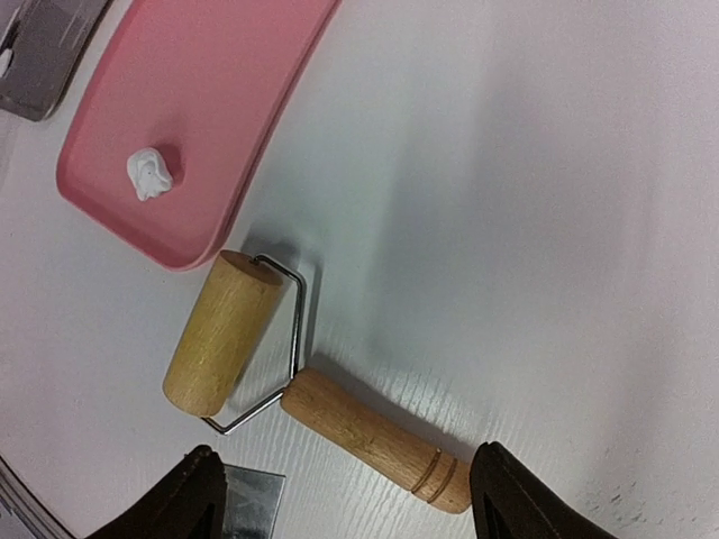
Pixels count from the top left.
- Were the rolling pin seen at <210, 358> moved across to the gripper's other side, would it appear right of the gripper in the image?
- yes
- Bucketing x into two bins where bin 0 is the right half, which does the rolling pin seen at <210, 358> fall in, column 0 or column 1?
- column 1
